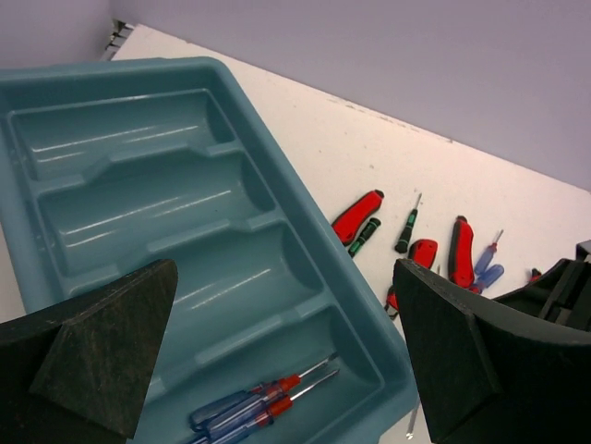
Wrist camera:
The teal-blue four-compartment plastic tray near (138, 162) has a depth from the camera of 408 mm.
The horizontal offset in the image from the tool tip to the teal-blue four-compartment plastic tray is 175 mm left.
